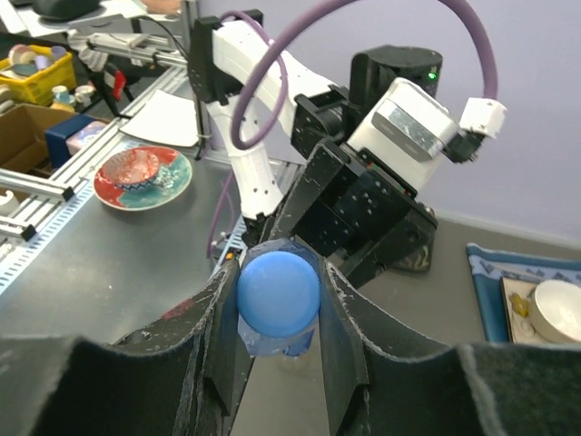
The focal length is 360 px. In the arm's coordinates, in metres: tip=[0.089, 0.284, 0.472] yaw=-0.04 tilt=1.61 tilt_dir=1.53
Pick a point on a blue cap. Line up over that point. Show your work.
Blue cap: at (278, 289)
Where the gripper would land: below the picture
Offset right in the picture ~ -0.001 m
Offset up in the picture ~ -0.018 m, ignoring height (the point only appears above the landing spot because of the viewpoint)
Picture right, in the arm's axes = (cos(yaw), sin(yaw)) = (cos(-0.04), sin(-0.04)) = (0.999, -0.040)
Picture up, in the arm's axes = (-sin(yaw), cos(yaw)) = (0.040, 0.999)
Move = offset right * picture right + offset up * picture up = -0.001 * (0.999, -0.040) + (-0.018) * (0.040, 0.999) = (-0.002, -0.018) m
New position = tip + move = (0.089, 0.284) + (-0.002, -0.018) = (0.087, 0.266) m
Distance to move = sqrt((-0.002)**2 + (-0.018)**2) = 0.018 m
Lined up to begin with (within 0.02 m)? 0.018 < 0.02, so yes
